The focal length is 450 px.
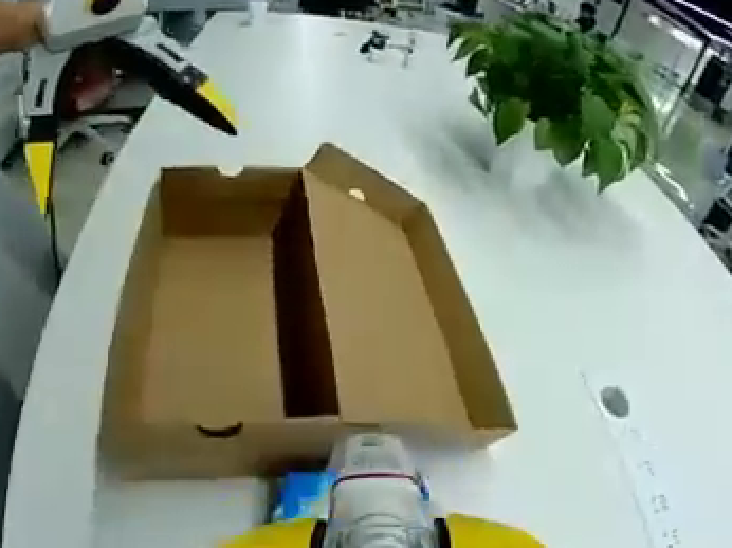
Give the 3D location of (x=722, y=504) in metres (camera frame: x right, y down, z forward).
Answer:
(0.417, 0.254, 0.340)

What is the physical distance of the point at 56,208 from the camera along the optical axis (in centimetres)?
160.6

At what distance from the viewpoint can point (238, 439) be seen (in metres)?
0.256

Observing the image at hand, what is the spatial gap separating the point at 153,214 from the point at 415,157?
0.456 metres

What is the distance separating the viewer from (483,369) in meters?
0.380

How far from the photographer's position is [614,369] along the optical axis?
464 millimetres

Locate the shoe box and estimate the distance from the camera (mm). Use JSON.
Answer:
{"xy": [284, 322], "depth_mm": 420}

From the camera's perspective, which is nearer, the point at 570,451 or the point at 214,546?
the point at 214,546

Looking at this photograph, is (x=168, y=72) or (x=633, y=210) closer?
(x=168, y=72)

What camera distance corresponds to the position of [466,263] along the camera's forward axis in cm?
54.6

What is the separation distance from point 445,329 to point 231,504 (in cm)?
25.8

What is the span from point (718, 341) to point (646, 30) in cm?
629.2

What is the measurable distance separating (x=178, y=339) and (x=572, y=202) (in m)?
0.689

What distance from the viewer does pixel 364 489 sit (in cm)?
11.4

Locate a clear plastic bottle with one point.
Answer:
[377, 534]

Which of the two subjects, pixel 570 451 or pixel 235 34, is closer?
pixel 570 451

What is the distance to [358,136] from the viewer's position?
0.748 metres

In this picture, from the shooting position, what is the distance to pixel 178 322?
0.394 meters

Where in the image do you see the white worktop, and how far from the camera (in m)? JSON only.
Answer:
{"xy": [612, 269], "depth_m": 0.621}

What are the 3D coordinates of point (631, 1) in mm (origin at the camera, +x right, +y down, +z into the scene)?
(3645, -4015, 4606)
